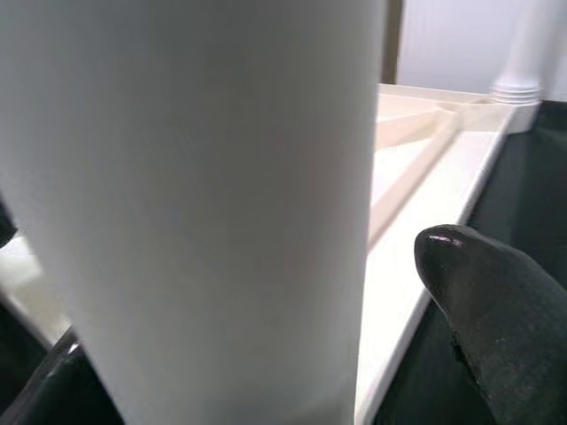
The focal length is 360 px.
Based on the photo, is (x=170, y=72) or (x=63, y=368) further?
(x=63, y=368)

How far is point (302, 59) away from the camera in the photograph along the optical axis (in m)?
0.045

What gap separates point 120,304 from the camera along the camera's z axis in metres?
0.057

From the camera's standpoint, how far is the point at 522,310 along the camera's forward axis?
0.064 metres

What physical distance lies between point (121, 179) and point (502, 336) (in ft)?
0.222

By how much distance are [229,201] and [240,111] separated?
13mm

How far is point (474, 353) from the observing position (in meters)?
0.068

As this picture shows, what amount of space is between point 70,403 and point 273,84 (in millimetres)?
64

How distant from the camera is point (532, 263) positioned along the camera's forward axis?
72mm

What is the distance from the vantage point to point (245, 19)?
0.136 ft

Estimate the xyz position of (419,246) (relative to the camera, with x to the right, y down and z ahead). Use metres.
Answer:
(0.038, 0.011, 0.099)

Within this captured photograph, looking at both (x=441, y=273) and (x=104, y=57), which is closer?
(x=104, y=57)

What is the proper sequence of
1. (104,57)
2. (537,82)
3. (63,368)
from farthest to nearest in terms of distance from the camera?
(537,82) > (63,368) > (104,57)

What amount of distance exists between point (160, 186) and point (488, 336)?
0.205ft

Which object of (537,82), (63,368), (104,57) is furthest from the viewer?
(537,82)

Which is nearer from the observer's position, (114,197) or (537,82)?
(114,197)

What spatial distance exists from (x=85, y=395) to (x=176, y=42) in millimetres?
62

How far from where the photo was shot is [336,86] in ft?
0.156

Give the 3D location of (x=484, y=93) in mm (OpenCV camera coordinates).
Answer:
(275, -156, 488)

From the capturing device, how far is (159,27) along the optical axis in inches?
1.59

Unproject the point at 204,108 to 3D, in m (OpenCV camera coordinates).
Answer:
(-0.010, -0.013, 0.045)

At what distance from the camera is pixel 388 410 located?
0.527 ft
